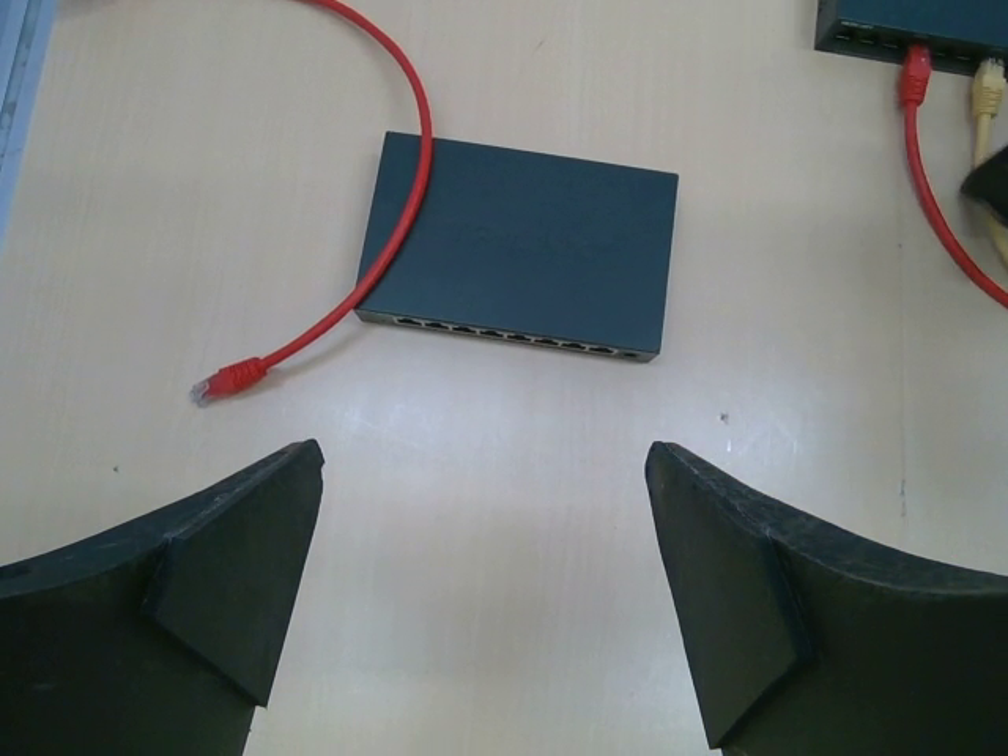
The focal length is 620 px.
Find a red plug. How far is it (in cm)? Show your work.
Pixel: (915, 77)
Opposite edges: (907, 107), (923, 46)
Size in pixels = √((923 - 907)² + (107 - 46)²) = 63 px
Physical size ≈ 3.5 cm
Distance = focal length · physical size / size in pixels = 620 · 3.5 / 63 = 34.4 cm
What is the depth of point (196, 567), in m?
0.09
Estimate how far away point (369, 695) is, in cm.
30.2
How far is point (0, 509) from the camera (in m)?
0.31
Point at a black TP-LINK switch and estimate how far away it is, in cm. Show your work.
Pixel: (533, 248)
Opposite edges: (412, 231), (668, 268)
Size in pixels = √((668 - 412)² + (268 - 231)²) = 259 px
Physical size ≈ 13.2 cm
Distance = focal length · physical size / size in pixels = 620 · 13.2 / 259 = 31.6 cm
